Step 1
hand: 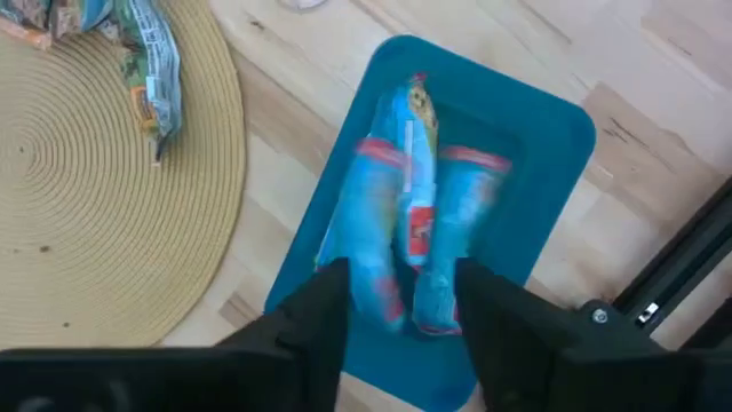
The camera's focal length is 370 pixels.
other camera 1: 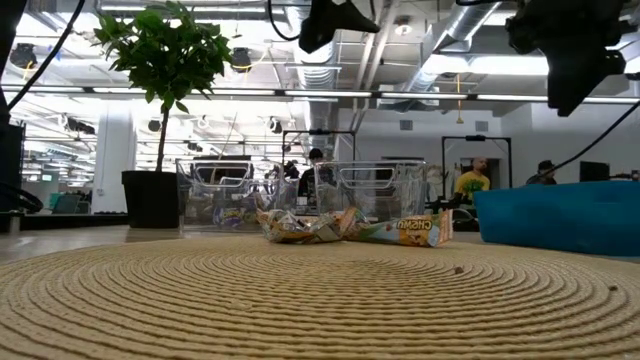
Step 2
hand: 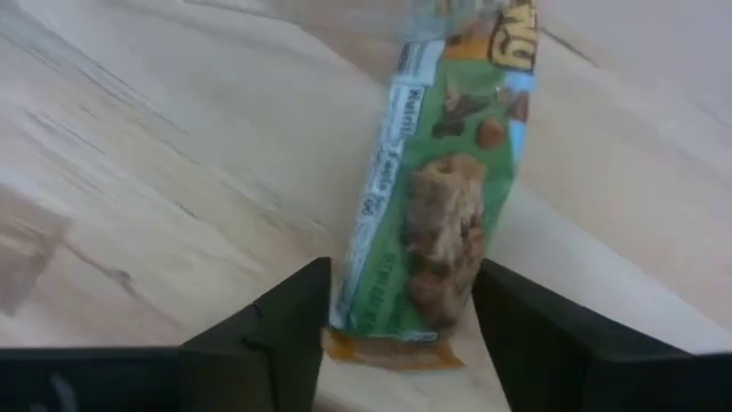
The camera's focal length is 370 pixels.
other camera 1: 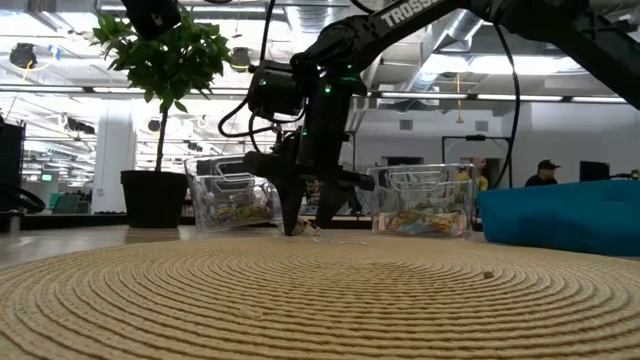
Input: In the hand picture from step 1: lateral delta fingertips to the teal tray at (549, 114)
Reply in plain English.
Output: It comes to 9 cm to the right.
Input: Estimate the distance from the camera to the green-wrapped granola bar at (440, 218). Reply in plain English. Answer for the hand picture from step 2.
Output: 9 cm or so.
